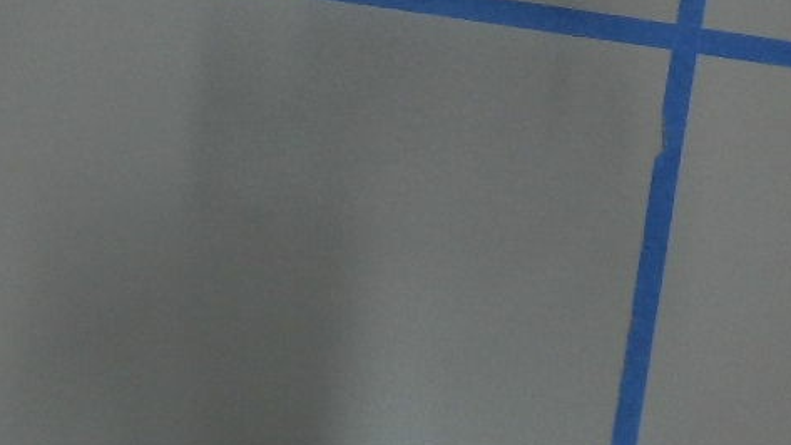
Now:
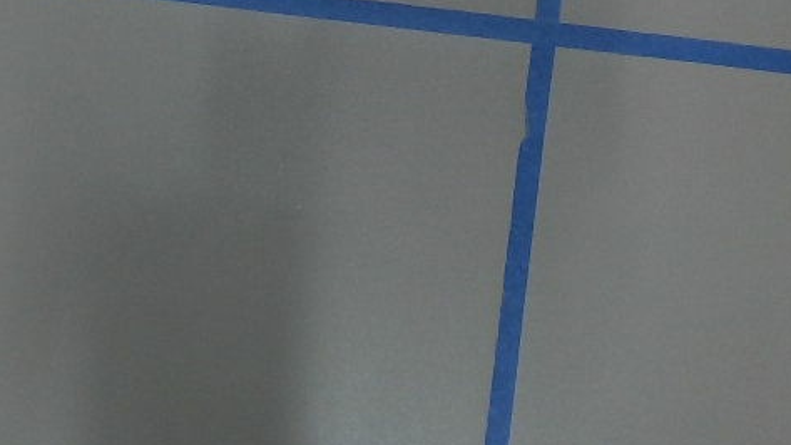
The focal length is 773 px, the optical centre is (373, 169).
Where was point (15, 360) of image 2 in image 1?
[103, 372]
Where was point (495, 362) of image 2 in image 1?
[620, 394]
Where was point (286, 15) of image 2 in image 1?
[406, 11]
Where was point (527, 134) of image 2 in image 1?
[663, 148]
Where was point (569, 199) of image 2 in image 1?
[706, 220]
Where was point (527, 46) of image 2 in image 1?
[667, 52]
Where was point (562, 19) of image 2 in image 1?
[706, 24]
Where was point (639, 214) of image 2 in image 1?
[782, 239]
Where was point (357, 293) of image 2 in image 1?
[472, 314]
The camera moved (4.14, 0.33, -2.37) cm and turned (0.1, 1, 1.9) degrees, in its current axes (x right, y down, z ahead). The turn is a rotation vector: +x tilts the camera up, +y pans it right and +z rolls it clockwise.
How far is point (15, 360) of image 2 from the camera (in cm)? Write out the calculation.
Same point in image 1: (103, 372)
Lens distortion: small
Without the rotation = (103, 372) rotated by (-0.1, -1, -1.9) degrees = (95, 384)
Parallax in x = 95 − 15 = 80 px
Pixels from centre = 95 − 373 = -278 px
Depth = (focal length × move right − pixels from centre × move ahead) / parallax = (773 × 4.14 − (-278) × (-2.37)) / 80 = (3200.22 − 658.86) / 80 = 2541.36 / 80 = 31.8 cm
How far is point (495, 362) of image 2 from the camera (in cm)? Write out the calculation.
Same point in image 1: (620, 394)
Lens distortion: small
Without the rotation = (620, 394) rotated by (-0.1, -1, -1.9) degrees = (613, 386)
Parallax in x = 613 − 495 = 118 px
Pixels from centre = 613 − 373 = 240 px
Depth = (focal length × move right − pixels from centre × move ahead) / parallax = (773 × 4.14 − 240 × (-2.37)) / 118 = (3200.22 − (-568.8)) / 118 = 3769.02 / 118 = 31.9 cm
